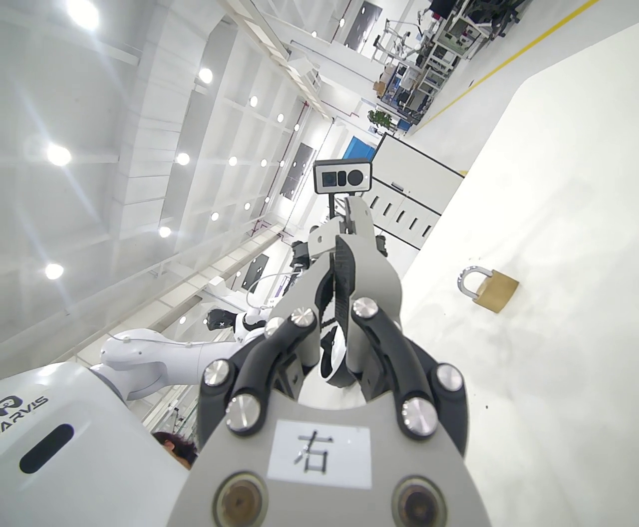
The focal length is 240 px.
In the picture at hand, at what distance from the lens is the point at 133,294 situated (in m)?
3.972

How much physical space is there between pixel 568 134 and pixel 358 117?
649.2 centimetres

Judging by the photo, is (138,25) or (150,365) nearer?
(150,365)

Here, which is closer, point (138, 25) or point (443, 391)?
point (443, 391)

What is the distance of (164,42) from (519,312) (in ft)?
13.021

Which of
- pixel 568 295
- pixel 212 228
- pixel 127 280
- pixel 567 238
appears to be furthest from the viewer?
pixel 212 228

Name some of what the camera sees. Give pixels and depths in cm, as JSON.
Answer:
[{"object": "brass padlock", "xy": [495, 291], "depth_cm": 26.6}, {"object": "white table", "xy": [573, 198], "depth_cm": 23.4}]

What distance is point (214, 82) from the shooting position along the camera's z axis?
3.526 meters

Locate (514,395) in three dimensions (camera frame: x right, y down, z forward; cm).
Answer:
(17.3, 13.3, 20.2)

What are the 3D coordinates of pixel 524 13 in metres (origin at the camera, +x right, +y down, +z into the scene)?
(2.468, -2.866, 2.587)

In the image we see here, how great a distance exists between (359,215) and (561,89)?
0.420 meters

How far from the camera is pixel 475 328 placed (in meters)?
0.291

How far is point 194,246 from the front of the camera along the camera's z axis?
488.9 centimetres

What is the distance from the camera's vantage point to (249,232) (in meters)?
6.545

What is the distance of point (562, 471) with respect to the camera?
13.7cm

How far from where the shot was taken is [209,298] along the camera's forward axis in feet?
16.297

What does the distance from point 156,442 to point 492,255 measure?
58.0cm

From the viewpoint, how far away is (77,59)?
203.9cm
